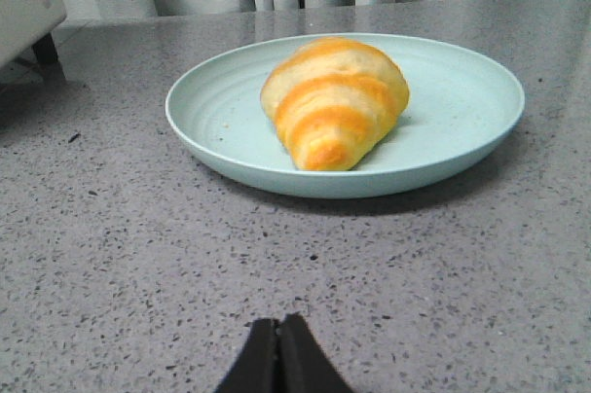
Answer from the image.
With pixel columns counted from the left edge, is the pale green plate located at (455, 117)'s column minus the centre column positive or negative? Answer in JSON.
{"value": "positive"}
Suppose the image is cut down the middle and the two halves trade places. Would the part of the pale green plate located at (455, 117) then sit in the right-hand half? Answer in JSON.
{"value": "no"}
